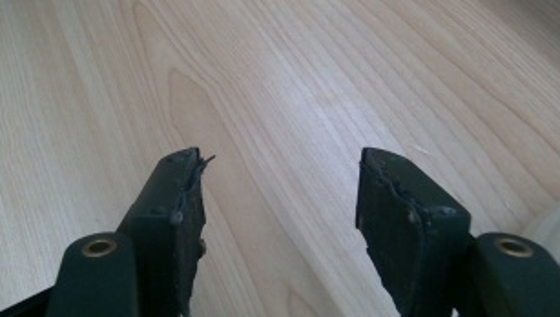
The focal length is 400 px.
Am I right that the surface at <185, 33> is closer to the camera than the surface at <134, 188>, or not? Nope.
Which one's further back, the surface at <389, 195> or the surface at <157, 119>? surface at <157, 119>
What's the distance between the surface at <230, 146> and the surface at <185, 33>? (in inches) Roughly is fine. Leave out the unit. 3
What's the camera's distance to the surface at <81, 13>? (in inches) Roughly is fine. Leave out the unit. 9
Is the surface at <19, 70> nearer to the camera than the surface at <230, 146>, or the other way round? surface at <230, 146>
Roughly how far is the surface at <134, 188> from the surface at <81, 13> in the actual scene? (in inches) Roughly is fine. Leave out the unit. 5
Distance of the surface at <19, 70> relative to the surface at <389, 195>? (in inches) Roughly is fine. Leave out the unit. 9
